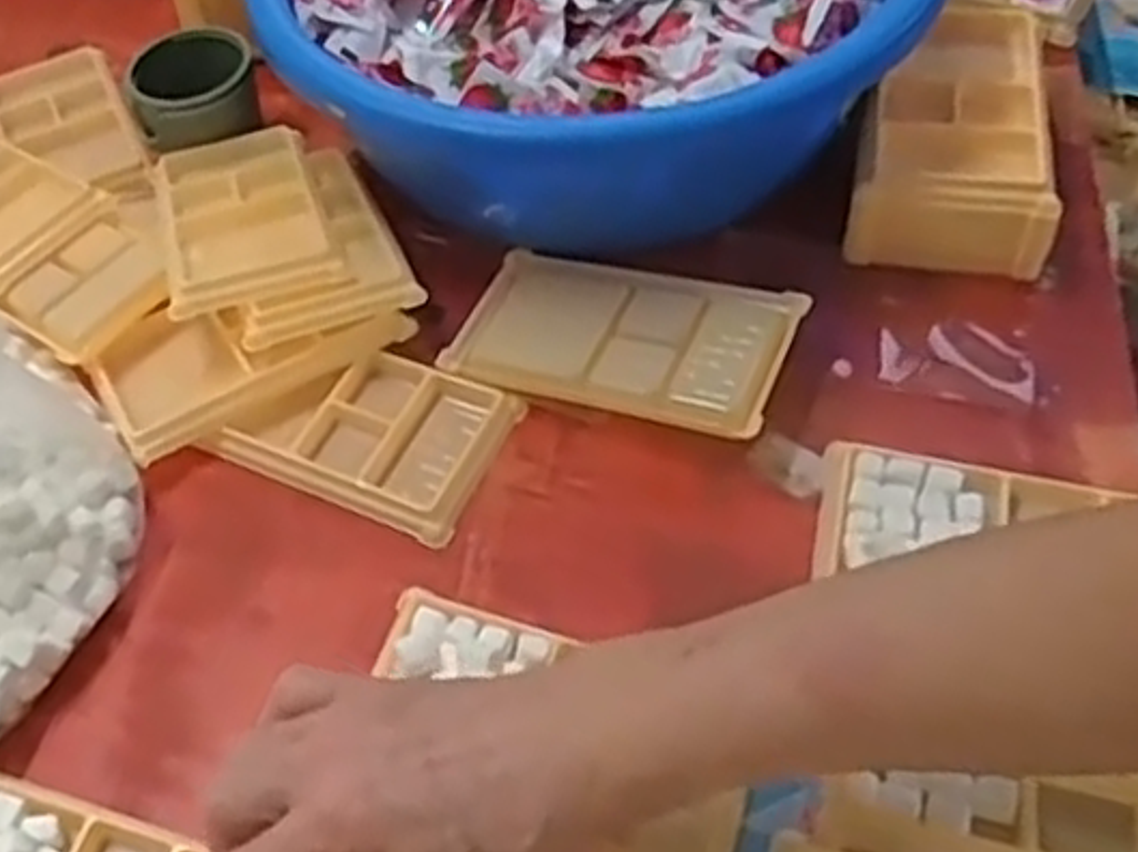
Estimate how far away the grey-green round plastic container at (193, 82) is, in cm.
68.2
